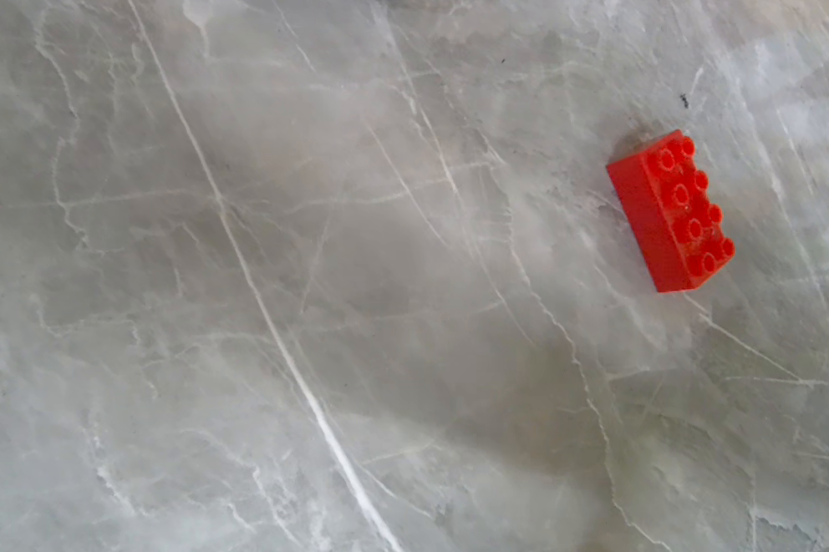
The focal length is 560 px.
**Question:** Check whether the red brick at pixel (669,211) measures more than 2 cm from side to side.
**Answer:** yes

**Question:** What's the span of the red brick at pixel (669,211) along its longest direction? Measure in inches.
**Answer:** 2.5 in or so.

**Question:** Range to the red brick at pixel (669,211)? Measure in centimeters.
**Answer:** Around 25.6 cm.

